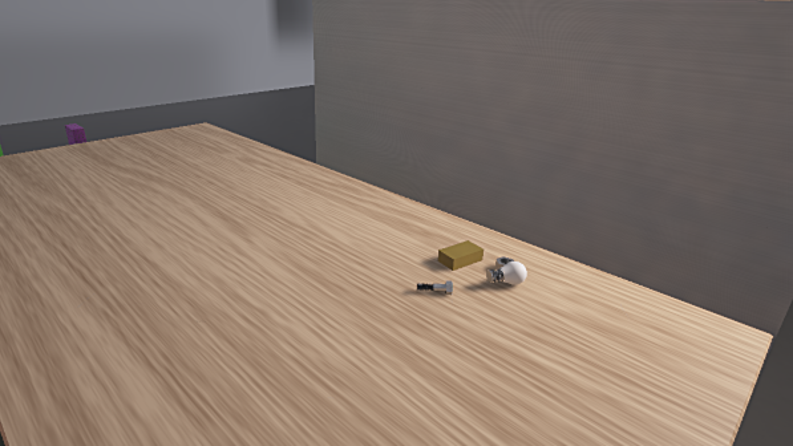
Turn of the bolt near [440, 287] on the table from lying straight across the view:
1°
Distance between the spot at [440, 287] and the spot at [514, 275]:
3 in
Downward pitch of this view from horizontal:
25°
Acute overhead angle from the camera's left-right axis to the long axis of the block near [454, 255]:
36°
